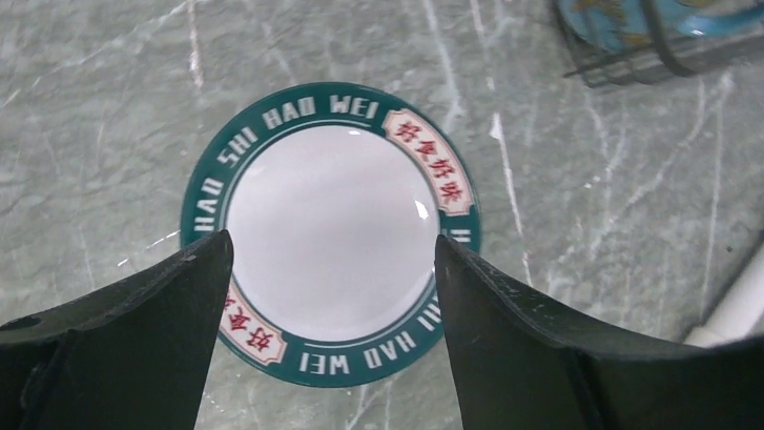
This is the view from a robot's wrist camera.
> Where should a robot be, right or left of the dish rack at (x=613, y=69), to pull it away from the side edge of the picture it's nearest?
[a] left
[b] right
[a] left
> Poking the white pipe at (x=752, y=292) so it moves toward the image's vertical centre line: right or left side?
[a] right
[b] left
[a] right
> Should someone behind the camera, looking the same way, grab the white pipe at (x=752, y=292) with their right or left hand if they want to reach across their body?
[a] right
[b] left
[b] left
